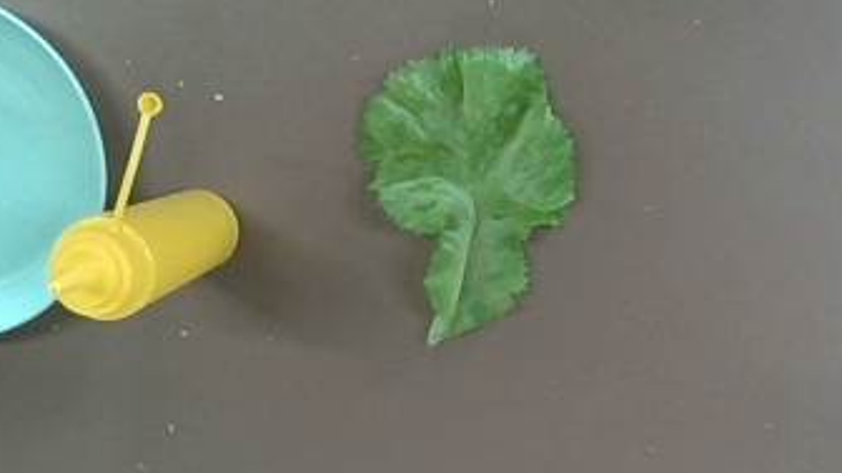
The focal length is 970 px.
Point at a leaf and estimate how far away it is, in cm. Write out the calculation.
Pixel: (467, 143)
Endpoints: (432, 59), (520, 293)
Size in the image = sqrt((520 - 432)^2 + (293 - 59)^2) = 250 px
True size ≈ 14.2 cm
Depth = focal length * true size / size in the image = 970 * 14.2 / 250 = 55.1 cm
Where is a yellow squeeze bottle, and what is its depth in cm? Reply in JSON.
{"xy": [126, 256], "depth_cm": 41.9}
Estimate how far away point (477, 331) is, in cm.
57.3
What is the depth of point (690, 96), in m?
0.542
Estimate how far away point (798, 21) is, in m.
0.531
